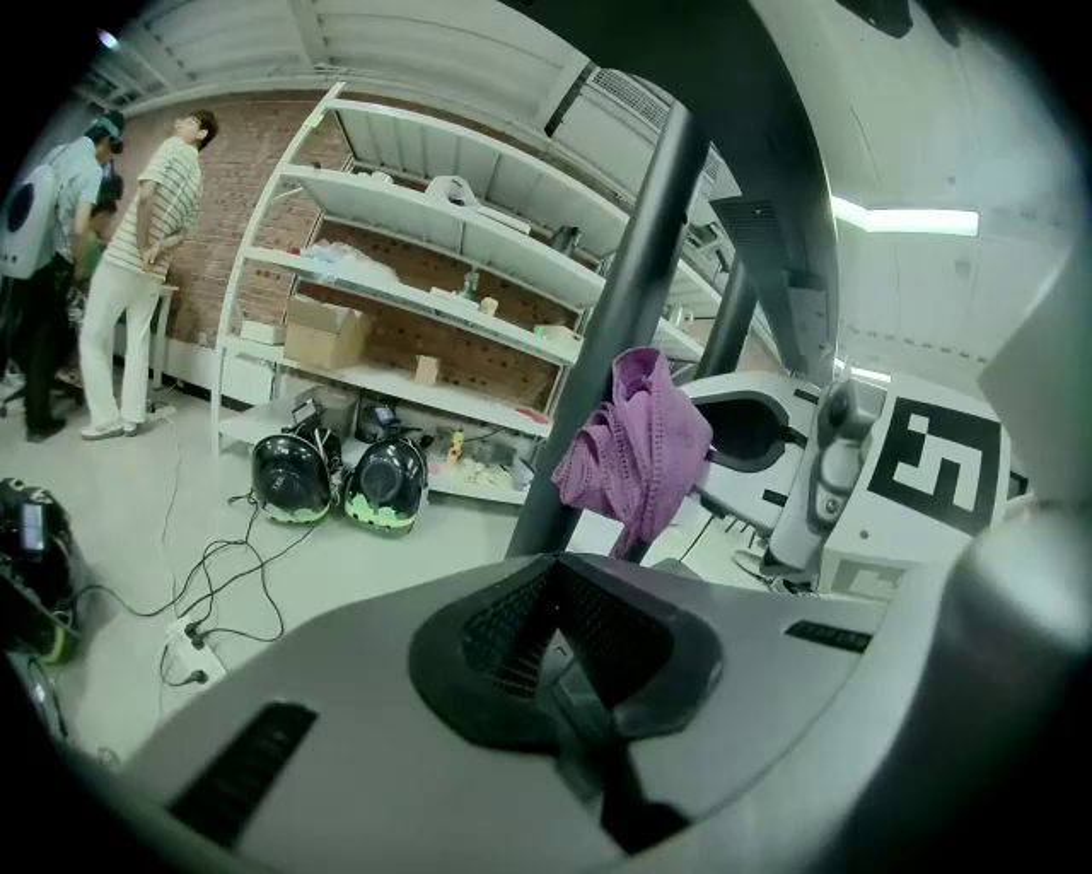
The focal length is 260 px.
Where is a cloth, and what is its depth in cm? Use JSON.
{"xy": [635, 449], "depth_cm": 11.5}
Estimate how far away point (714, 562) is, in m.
1.735
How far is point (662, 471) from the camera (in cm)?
11.0
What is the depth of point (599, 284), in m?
1.244
